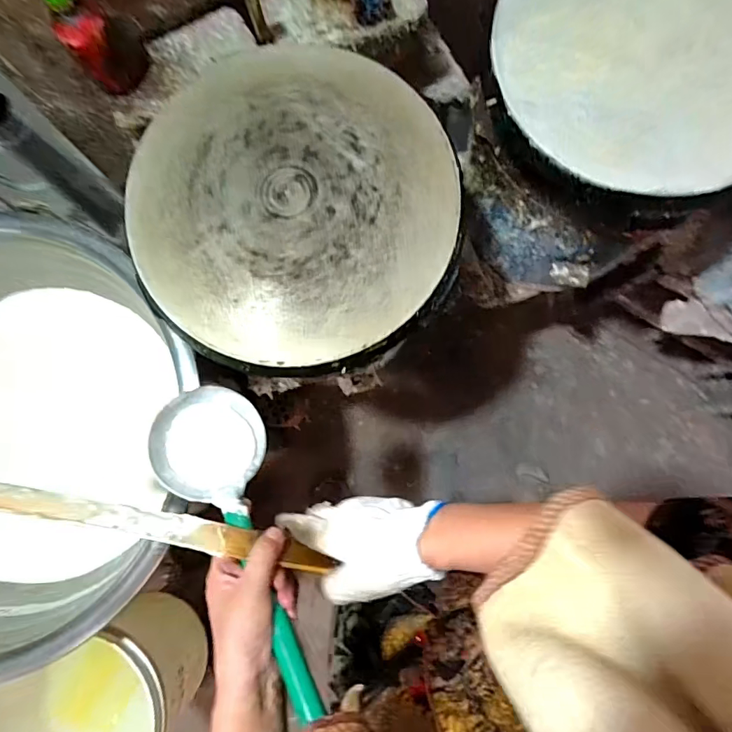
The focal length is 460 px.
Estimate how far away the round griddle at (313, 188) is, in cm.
53.0
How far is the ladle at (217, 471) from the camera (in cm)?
42.6
